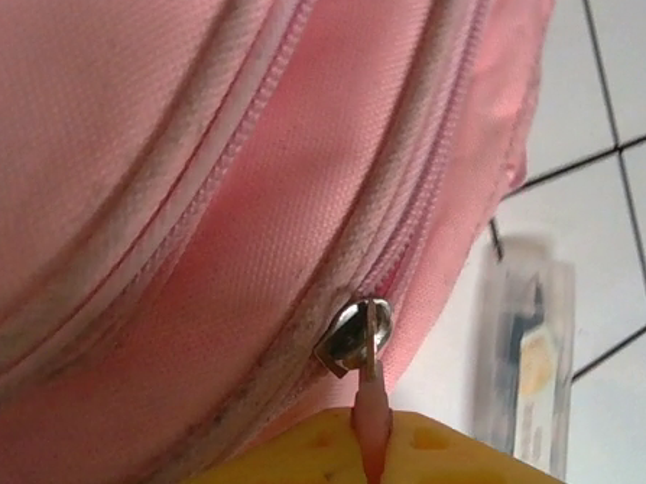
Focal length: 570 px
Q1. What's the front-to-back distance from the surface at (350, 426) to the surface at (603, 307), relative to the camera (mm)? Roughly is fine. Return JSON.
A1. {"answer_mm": 205}

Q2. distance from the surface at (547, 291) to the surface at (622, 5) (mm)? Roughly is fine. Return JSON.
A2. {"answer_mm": 169}

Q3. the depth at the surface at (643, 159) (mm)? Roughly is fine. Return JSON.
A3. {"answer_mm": 308}

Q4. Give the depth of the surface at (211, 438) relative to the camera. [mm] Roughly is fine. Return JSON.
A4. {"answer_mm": 111}

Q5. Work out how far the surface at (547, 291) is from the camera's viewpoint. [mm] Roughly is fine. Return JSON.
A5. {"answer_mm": 260}

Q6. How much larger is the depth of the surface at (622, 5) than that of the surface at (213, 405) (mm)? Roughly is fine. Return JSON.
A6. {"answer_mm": 189}

